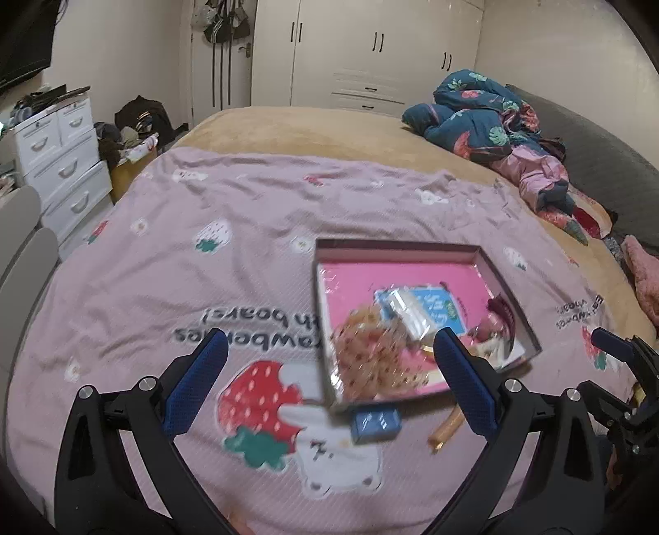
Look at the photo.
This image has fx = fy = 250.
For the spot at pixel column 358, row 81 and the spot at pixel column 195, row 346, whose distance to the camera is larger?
The spot at pixel column 358, row 81

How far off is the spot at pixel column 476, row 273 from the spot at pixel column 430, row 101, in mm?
About 2688 mm

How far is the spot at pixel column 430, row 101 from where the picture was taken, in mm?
About 2217 mm

